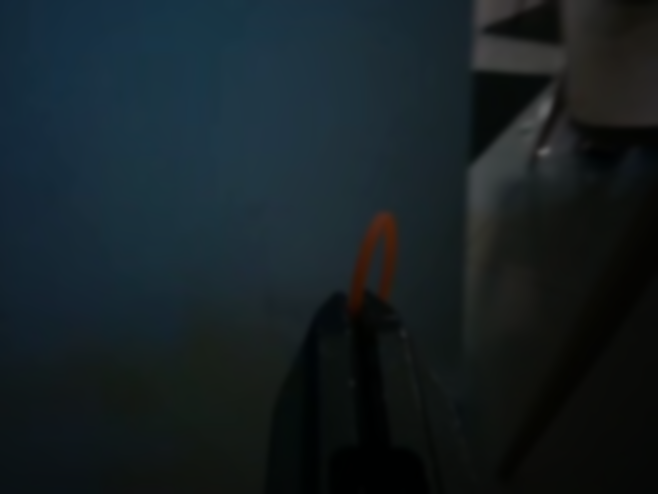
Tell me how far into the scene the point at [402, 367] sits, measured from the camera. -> Approximately 7.8 centimeters
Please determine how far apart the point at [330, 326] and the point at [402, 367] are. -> Approximately 1.6 centimeters
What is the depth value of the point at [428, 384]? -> Approximately 7.8 centimeters
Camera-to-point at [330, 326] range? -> Approximately 8.7 centimeters
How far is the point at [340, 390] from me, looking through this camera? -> Approximately 7.3 centimeters
